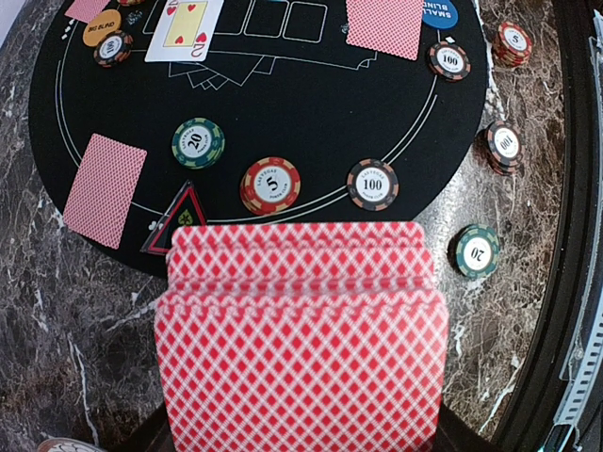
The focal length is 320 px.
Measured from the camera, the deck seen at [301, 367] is 6.2 centimetres away.
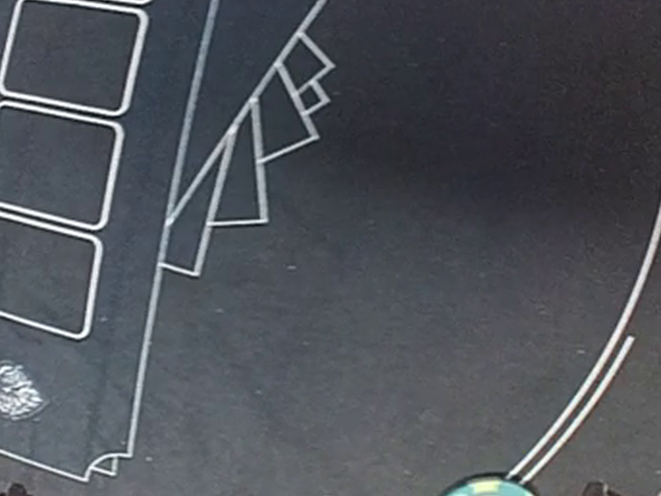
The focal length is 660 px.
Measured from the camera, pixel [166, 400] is 20.0 centimetres away.
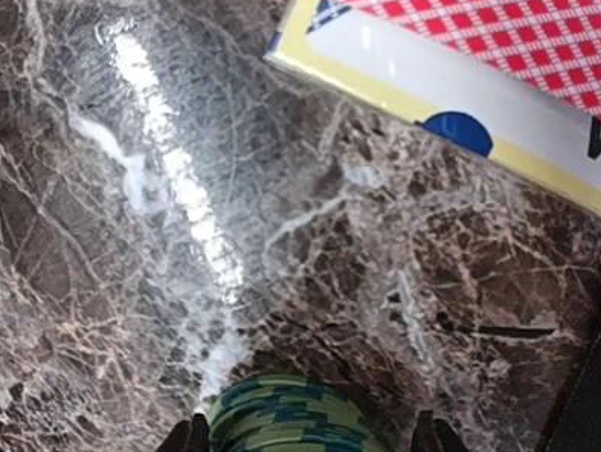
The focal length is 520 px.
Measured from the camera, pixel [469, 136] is 7.6 centimetres away.
